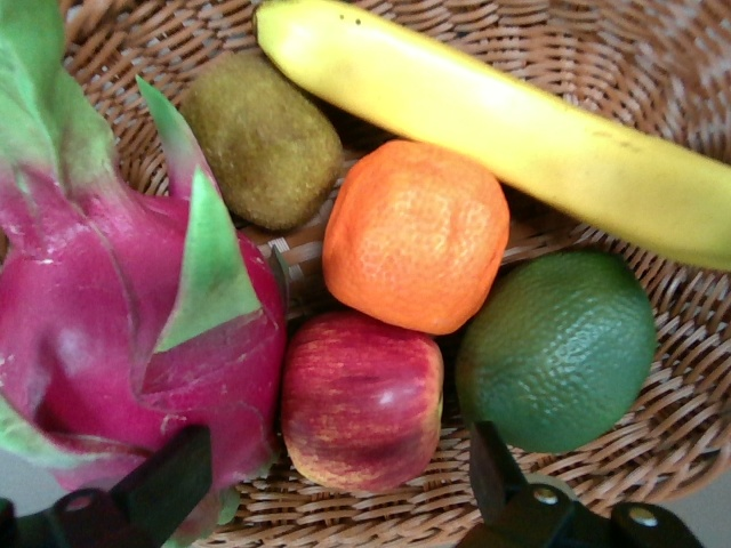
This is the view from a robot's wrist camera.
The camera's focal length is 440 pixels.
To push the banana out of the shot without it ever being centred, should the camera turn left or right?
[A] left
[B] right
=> [A]
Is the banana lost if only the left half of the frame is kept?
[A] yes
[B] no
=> [A]
